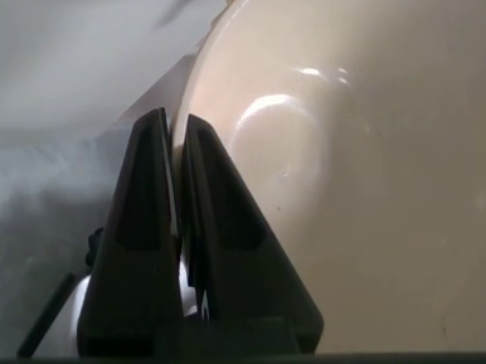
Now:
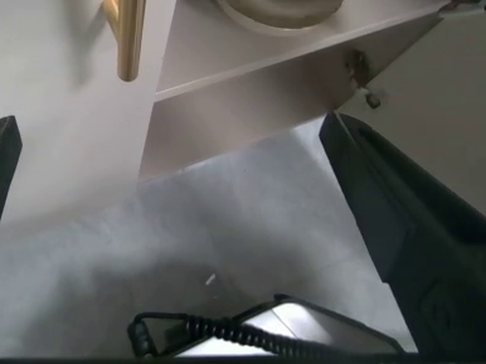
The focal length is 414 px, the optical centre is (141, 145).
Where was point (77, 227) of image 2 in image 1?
[35, 153]
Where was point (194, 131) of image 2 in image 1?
[162, 92]
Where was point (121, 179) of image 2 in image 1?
[105, 116]
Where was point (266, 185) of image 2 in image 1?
hidden
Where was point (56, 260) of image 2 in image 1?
[11, 178]
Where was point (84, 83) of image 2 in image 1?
[160, 28]
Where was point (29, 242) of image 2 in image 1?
out of view
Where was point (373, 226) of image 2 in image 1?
on the gripper
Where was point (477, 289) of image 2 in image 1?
on the gripper
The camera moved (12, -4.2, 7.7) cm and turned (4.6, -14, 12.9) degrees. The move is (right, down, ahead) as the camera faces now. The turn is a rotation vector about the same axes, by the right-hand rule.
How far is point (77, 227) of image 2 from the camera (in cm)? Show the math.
In image 1: (35, 153)
Lens distortion: small
Without the rotation = (35, 153) rotated by (-4.6, 14, -12.9) degrees = (145, 197)
Disparity in x = 145 − 77 = 68 px
Pixels from centre = 145 − 141 = 4 px
Depth = (focal length × move right − pixels from centre × move ahead) ÷ disparity = (414 × 12 − 4 × 7.7) ÷ 68 = (4968 − 30.8) ÷ 68 = 4937.2 ÷ 68 = 72.6 cm
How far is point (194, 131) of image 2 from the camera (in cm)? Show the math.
In image 1: (162, 92)
Lens distortion: small
Without the rotation = (162, 92) rotated by (-4.6, 14, -12.9) degrees = (256, 109)
Disparity in x = 256 − 194 = 62 px
Pixels from centre = 256 − 141 = 115 px
Depth = (focal length × move right − pixels from centre × move ahead) ÷ disparity = (414 × 12 − 115 × 7.7) ÷ 62 = (4968 − 885.5) ÷ 62 = 4082.5 ÷ 62 = 65.8 cm
